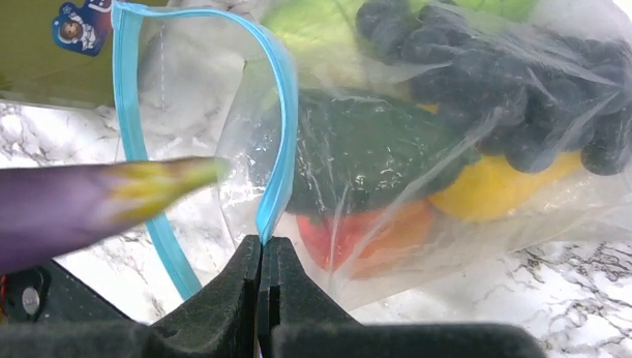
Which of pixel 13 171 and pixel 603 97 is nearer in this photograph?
pixel 13 171

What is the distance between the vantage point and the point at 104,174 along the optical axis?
14.7 centimetres

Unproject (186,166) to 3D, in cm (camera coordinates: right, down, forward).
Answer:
(-4.6, -0.5, 15.6)

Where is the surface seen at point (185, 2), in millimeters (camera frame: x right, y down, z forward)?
(-112, -150, 378)

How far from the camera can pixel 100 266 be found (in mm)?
419

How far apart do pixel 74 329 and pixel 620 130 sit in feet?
0.81

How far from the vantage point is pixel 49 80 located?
1.028ft

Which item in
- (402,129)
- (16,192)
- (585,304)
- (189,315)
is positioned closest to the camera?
(189,315)

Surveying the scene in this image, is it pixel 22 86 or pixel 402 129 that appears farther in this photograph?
pixel 22 86

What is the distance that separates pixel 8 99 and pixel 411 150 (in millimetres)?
291

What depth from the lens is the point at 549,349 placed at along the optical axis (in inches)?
9.98

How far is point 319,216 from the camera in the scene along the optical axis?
0.644ft

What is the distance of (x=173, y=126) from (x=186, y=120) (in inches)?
0.62

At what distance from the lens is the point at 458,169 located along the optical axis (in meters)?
0.21

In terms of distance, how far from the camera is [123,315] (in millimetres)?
407

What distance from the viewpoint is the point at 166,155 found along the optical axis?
384 mm

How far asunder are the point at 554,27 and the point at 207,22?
0.25 meters

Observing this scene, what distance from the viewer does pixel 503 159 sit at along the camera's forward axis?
21.5cm

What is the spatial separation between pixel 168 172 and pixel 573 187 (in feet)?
0.62

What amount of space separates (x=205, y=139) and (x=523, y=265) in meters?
0.25

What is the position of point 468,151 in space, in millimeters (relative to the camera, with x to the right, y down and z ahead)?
(69, -12, 211)

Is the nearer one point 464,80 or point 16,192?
point 16,192

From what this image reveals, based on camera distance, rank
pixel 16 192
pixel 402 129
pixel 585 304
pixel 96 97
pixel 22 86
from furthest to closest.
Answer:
pixel 96 97 → pixel 22 86 → pixel 585 304 → pixel 402 129 → pixel 16 192
